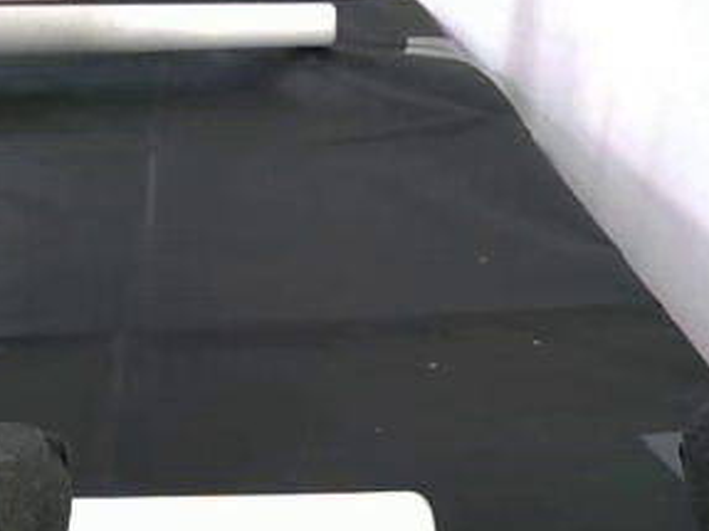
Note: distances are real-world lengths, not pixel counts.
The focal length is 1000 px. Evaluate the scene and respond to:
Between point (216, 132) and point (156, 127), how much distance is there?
0.120ft

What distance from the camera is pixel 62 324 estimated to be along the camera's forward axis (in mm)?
371

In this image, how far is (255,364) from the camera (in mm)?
348

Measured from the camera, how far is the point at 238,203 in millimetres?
476

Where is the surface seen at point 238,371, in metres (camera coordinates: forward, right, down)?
(0.344, -0.041, 0.037)

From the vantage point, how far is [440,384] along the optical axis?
1.110 feet

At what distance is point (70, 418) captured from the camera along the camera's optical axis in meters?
0.318

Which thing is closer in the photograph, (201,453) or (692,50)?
(201,453)

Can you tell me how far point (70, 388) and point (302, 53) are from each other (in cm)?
44.8

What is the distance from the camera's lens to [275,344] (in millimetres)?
360

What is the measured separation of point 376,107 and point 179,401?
32.9 cm

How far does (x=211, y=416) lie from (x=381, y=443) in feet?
0.185

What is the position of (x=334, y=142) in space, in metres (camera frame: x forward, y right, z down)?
(0.558, -0.012, -0.067)

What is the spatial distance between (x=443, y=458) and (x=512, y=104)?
36.2 centimetres

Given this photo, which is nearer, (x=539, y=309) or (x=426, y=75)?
(x=539, y=309)

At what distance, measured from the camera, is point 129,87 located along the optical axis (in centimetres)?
64.6

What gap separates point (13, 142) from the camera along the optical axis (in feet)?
1.818

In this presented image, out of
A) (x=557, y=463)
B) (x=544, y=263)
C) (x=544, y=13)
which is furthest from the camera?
(x=544, y=13)

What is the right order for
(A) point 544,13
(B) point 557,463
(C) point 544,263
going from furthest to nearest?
(A) point 544,13, (C) point 544,263, (B) point 557,463

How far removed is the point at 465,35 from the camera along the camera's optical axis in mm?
710

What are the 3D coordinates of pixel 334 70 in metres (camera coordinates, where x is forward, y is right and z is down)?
(0.686, -0.014, -0.131)

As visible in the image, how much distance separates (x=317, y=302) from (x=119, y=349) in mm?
79

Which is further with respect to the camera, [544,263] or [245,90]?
[245,90]
